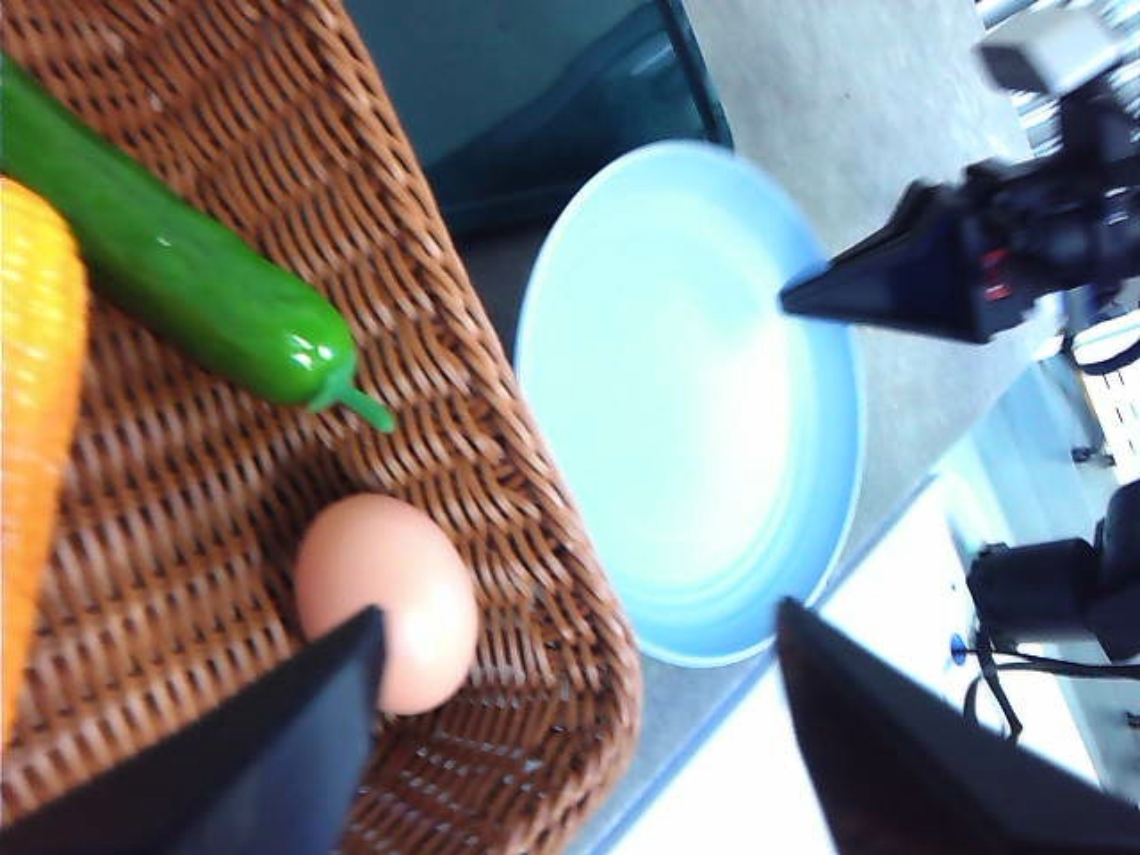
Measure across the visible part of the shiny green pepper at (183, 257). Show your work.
Real span: about 3.0 cm
Edges: (139, 316), (212, 219)
Apparent span = sqrt((212 - 139)^2 + (316 - 219)^2) = 121 px
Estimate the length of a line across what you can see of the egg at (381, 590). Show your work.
Real span: about 5.8 cm
Edges: (312, 523), (465, 672)
Apparent span = sqrt((465 - 312)^2 + (672 - 523)^2) = 214 px
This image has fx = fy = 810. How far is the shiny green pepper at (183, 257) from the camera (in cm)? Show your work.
Distance = focal length * real span / apparent span = 810 * 3.0 / 121 = 20.1 cm
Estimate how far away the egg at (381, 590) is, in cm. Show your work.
Distance = focal length * real span / apparent span = 810 * 5.8 / 214 = 22.0 cm
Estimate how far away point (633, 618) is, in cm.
31.0
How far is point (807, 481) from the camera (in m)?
0.40
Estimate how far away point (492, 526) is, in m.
0.24
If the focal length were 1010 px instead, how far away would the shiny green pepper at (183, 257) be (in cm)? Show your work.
Distance = focal length * real span / apparent span = 1010 * 3.0 / 121 = 25.0 cm
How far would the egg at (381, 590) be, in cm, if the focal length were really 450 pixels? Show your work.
Distance = focal length * real span / apparent span = 450 * 5.8 / 214 = 12.2 cm
